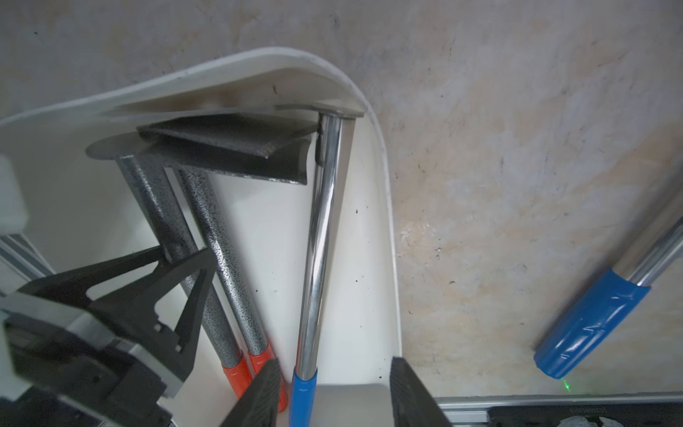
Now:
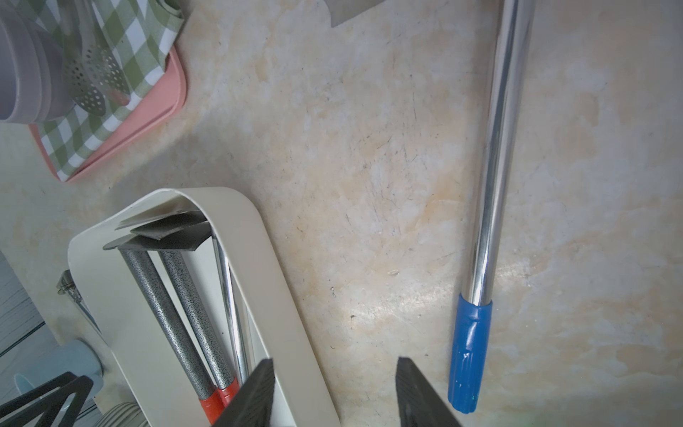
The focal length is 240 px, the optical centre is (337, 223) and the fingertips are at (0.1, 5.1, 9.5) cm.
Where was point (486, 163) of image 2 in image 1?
out of view
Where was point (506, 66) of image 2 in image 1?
out of view
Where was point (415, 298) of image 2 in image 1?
[541, 268]
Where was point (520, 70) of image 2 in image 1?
out of view
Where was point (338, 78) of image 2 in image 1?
out of view
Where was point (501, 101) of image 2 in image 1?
out of view
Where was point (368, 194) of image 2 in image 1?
[548, 134]
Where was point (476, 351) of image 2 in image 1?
[607, 328]
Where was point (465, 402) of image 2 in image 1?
[563, 370]
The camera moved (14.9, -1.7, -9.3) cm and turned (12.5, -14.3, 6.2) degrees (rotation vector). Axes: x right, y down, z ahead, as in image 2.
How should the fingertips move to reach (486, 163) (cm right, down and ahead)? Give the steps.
Same point in image 1: out of view, so can't triangulate
Depth by eye ≈ 17.4 cm
Right of the camera ≈ 10.8 cm
Down from the camera ≈ -4.0 cm
Offset = (right, down, depth) - fingertips = (10.8, -4.0, 17.4) - (0.1, 5.1, 9.5) = (10.7, -9.1, 7.9) cm
Between the fingers? no
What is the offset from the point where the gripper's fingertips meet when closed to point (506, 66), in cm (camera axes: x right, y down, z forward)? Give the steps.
Same point in image 1: out of view, so can't triangulate
Depth by eye ≈ 15.5 cm
Right of the camera ≈ 11.0 cm
Down from the camera ≈ -9.5 cm
Offset = (right, down, depth) - fingertips = (11.0, -9.5, 15.5) - (0.1, 5.1, 9.5) = (10.9, -14.6, 6.0) cm
Between the fingers? no
